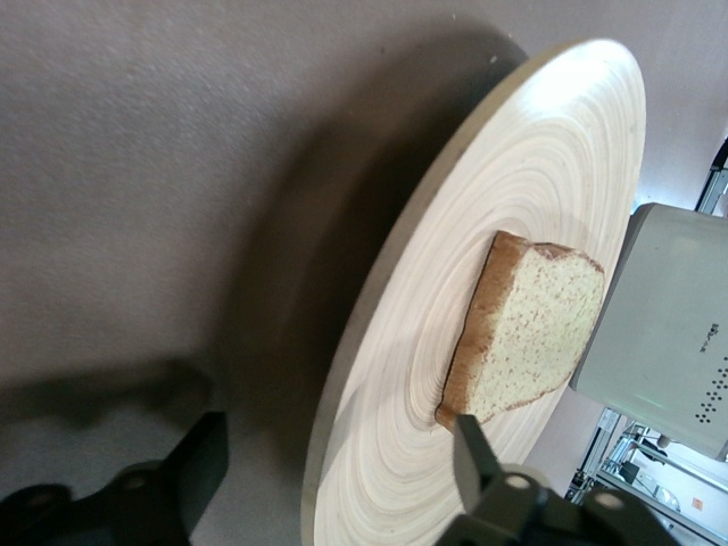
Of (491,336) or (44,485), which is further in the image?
(491,336)

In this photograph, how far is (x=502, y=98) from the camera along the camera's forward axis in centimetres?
13.7

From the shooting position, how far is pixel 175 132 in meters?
0.108

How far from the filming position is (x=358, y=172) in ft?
0.527

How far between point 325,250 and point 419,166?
58mm

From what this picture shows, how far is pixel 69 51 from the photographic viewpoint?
0.088 m

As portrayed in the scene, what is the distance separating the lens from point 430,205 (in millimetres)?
128

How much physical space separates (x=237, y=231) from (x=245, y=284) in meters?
0.018

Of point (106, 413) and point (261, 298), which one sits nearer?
point (106, 413)

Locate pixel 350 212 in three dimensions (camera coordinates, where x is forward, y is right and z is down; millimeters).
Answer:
(165, -6, -25)

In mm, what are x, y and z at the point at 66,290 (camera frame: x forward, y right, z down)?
(102, -70, 3)

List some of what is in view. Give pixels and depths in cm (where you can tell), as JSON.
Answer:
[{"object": "plate", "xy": [375, 341]}, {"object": "toast", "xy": [529, 329], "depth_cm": 25.0}, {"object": "tabletop", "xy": [170, 171], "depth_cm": 11.0}]

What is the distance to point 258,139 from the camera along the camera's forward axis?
0.126 meters

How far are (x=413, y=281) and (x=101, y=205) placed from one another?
99 mm

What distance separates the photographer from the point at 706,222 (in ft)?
1.484

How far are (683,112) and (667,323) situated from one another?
289mm

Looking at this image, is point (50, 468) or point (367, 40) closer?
point (50, 468)

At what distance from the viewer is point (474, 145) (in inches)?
5.35
